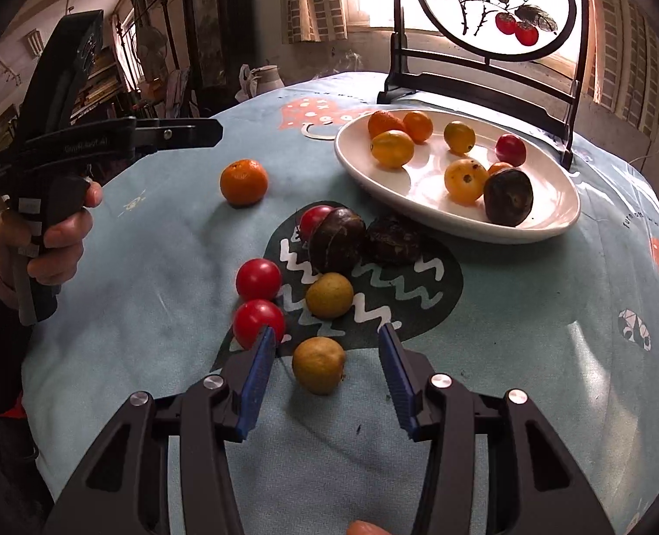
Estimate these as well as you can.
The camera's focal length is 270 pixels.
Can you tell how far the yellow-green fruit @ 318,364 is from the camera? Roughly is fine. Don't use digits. One hundred nineteen millimetres
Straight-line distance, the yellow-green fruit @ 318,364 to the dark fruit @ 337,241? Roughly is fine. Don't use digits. Seventy-one millimetres
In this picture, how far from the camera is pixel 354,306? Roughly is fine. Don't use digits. One hundred sixty-two millimetres
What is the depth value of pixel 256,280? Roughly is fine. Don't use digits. One hundred fifty-six millimetres
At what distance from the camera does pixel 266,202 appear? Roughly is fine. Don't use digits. Two hundred thirty-eight millimetres
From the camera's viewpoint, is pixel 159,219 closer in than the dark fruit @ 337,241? No
